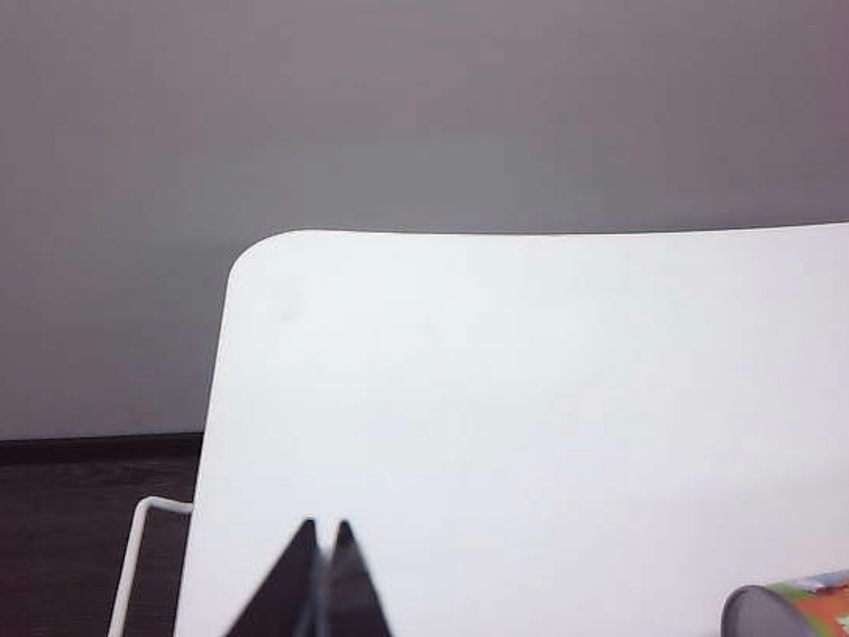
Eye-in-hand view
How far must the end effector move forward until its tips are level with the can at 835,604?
About 8.9cm along the axis.
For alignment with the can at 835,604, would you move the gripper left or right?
Right!
